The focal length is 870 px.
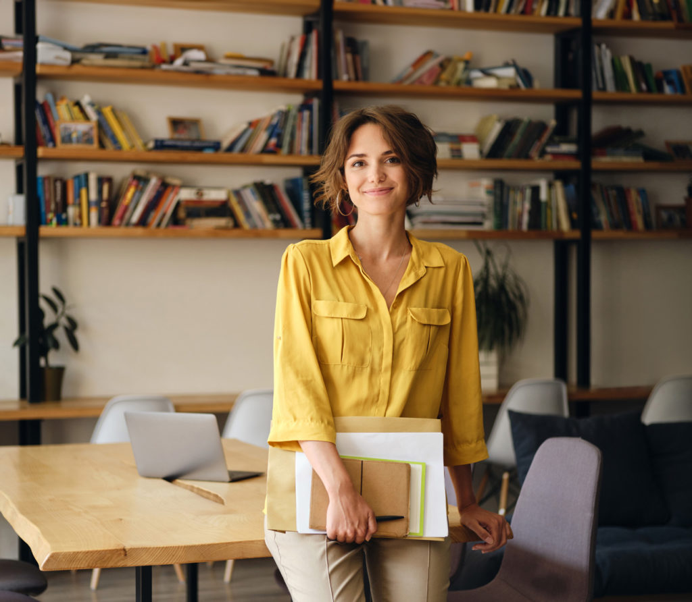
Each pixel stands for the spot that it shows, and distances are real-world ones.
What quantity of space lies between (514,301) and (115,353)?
7.03 ft

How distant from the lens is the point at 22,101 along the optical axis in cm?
414

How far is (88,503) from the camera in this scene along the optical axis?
199 centimetres

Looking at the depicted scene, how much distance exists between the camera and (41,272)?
4246 millimetres

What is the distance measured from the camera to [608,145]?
4.81 m

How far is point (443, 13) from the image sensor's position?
4414mm

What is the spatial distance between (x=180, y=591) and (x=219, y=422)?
97 cm

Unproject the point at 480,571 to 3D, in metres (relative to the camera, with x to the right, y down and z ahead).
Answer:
(0.43, 0.86, 2.78)

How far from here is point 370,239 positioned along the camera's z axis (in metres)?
1.54

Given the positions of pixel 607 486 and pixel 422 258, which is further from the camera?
pixel 607 486

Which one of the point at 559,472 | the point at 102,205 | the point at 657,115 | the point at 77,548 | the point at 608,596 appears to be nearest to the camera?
the point at 77,548

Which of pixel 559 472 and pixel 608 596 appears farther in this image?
pixel 608 596

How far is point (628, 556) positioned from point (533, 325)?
216 cm

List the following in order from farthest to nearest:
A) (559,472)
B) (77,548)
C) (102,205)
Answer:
(102,205), (559,472), (77,548)

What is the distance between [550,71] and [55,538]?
410cm

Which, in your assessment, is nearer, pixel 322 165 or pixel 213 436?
pixel 322 165

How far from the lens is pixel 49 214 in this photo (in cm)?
403

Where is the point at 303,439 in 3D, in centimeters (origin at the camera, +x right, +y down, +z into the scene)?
(-7, 22, 137)

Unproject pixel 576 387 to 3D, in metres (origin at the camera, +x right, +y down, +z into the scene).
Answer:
(1.21, 0.46, 4.60)

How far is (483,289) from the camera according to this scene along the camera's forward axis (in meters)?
4.61

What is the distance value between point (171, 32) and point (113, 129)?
25.2 inches

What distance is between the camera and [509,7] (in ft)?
15.1

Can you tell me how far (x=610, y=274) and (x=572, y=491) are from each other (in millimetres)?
3196
